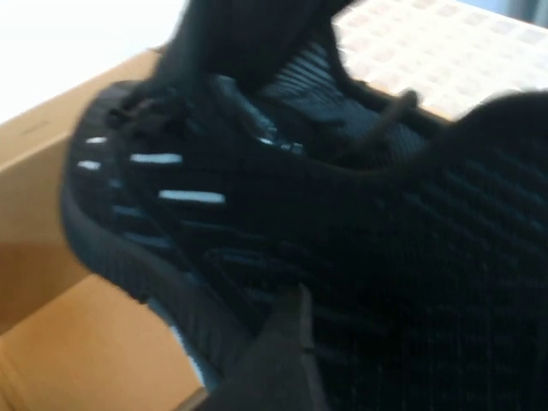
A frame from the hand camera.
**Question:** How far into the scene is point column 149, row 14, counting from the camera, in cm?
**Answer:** 55.9 cm.

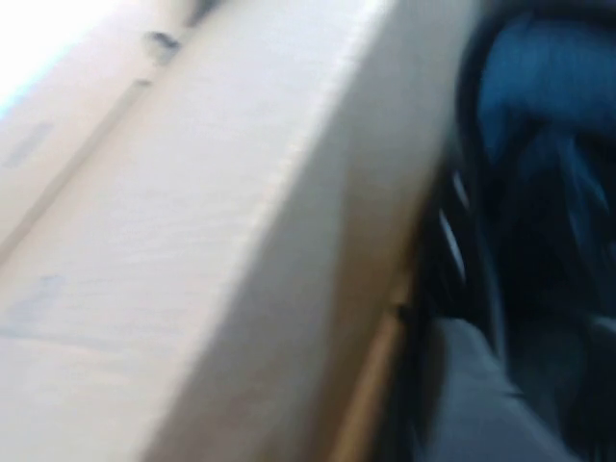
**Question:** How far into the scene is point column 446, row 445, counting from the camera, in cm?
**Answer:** 6.7 cm.

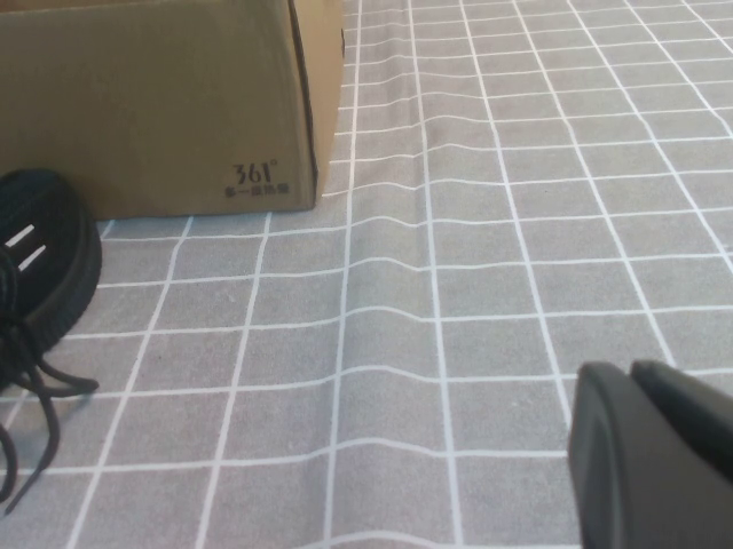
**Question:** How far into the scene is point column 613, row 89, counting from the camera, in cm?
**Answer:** 49.4 cm.

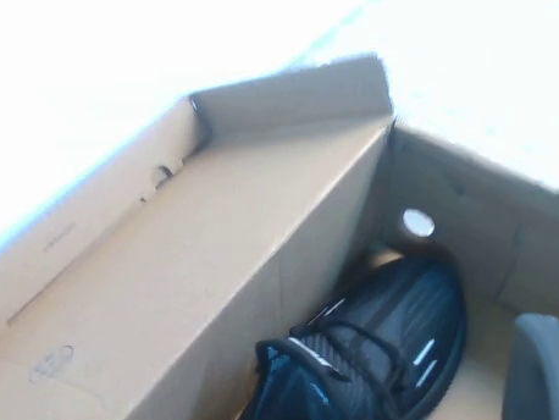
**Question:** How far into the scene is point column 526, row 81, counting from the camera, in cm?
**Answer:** 70.4 cm.

